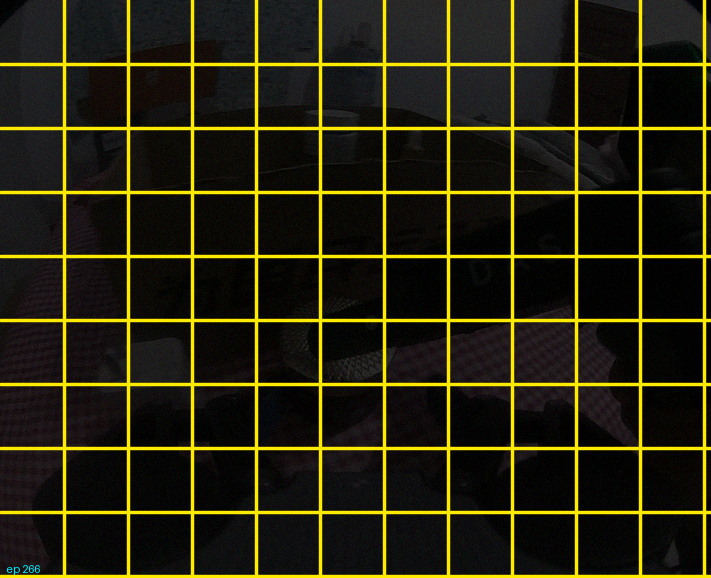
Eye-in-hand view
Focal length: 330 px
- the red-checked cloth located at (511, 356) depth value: 22 cm
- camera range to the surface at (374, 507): 5 cm
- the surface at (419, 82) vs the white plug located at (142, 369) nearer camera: the white plug located at (142, 369)
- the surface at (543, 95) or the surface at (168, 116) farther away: the surface at (543, 95)
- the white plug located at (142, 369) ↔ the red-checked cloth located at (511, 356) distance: 23 cm
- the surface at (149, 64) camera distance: 68 cm
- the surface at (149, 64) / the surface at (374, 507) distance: 121 cm
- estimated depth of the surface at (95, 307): 22 cm
